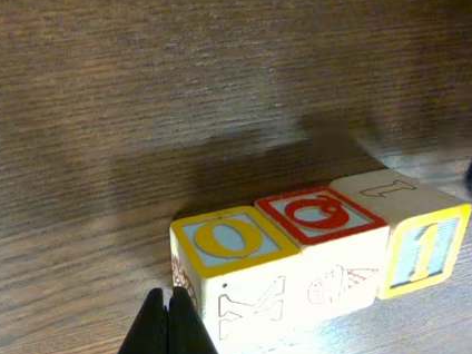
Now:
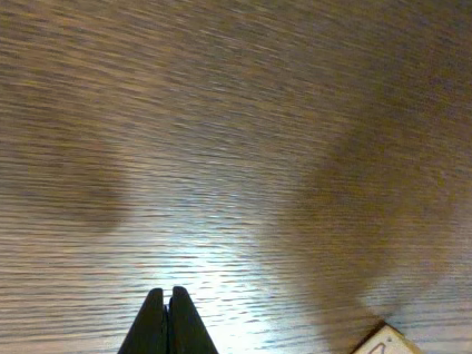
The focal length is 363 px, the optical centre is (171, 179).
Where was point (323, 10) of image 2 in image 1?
out of view
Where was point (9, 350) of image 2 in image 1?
out of view
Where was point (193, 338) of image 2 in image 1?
on the gripper
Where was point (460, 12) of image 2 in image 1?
out of view
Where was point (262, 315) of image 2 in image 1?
out of view
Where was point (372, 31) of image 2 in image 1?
out of view
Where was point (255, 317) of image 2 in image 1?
out of view
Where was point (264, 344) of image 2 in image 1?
out of view
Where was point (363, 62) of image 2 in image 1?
out of view
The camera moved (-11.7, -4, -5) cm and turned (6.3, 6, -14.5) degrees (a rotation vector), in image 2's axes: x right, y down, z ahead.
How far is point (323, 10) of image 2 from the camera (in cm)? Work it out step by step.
In image 1: out of view, so can't triangulate
Depth by eye ≈ 10.5 cm
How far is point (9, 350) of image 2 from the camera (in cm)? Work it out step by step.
In image 1: out of view, so can't triangulate
Depth by eye ≈ 11.3 cm
